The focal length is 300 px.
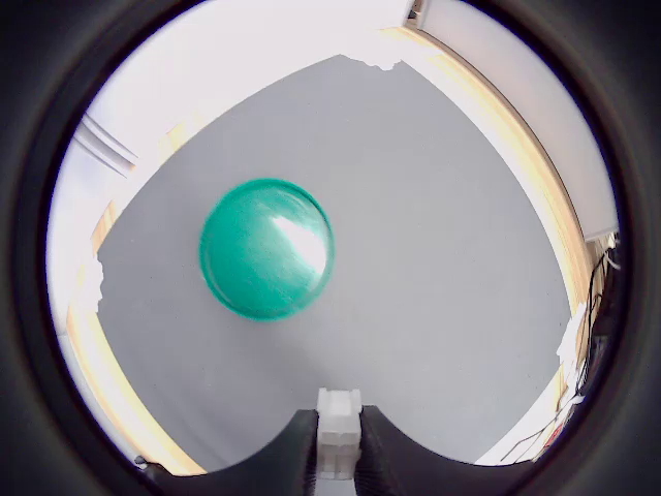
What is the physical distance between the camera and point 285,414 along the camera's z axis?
16.4 centimetres

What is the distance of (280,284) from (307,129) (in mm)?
107

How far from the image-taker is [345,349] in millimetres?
171

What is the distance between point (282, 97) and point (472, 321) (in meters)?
0.217

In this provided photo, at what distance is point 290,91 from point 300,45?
0.231ft

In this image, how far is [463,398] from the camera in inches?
6.56

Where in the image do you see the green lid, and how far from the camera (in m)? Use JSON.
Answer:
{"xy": [266, 249], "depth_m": 0.174}

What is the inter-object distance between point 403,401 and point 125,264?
23.8 cm

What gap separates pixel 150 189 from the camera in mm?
181

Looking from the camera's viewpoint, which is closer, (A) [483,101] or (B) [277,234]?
(B) [277,234]

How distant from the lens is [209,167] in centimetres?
18.3

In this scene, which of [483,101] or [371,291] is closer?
[371,291]

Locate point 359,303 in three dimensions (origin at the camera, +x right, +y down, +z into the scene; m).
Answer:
(0.016, 0.028, 0.174)

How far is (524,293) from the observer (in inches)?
6.95

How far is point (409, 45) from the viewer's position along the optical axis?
0.206m

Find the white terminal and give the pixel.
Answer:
(338, 432)

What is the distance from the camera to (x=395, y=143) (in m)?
0.187

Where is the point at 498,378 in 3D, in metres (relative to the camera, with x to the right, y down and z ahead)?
(0.131, 0.097, 0.168)
